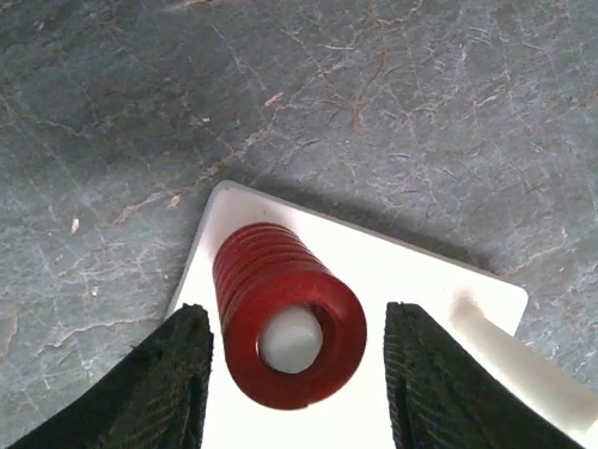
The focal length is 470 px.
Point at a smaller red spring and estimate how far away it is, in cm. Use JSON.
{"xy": [266, 272], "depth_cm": 10.0}
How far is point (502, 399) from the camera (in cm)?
6.1
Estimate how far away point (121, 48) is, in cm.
15.0
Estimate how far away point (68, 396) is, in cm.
15.9
